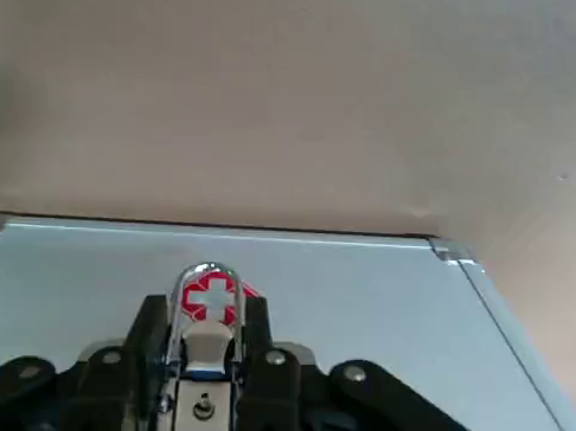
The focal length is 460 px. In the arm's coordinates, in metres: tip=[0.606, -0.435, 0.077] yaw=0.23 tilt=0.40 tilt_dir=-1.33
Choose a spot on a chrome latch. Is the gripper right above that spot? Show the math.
Chrome latch: pixel (209, 290)
Where the gripper would land: (207, 321)
Gap right in the picture ~ -0.001 m
Gap up in the picture ~ -0.010 m, after correcting for the viewing angle (in raw pixels, the point is above the landing spot)
Picture right, in the arm's axes = (cos(yaw), sin(yaw)) = (cos(0.23), sin(0.23)) = (0.974, 0.228)
Picture up, in the arm's axes = (-sin(yaw), cos(yaw)) = (-0.228, 0.974)
Move = gap right * picture right + gap up * picture up = -0.001 * (0.974, 0.228) + (-0.010) * (-0.228, 0.974) = (0.001, -0.010) m
Goal = tip + move = (0.606, -0.435) + (0.001, -0.010) = (0.607, -0.445) m
Length of the move = sqrt(0.001**2 + (-0.010)**2) = 0.010 m
Lined up (within 0.02 m)? 0.010 < 0.02, so yes
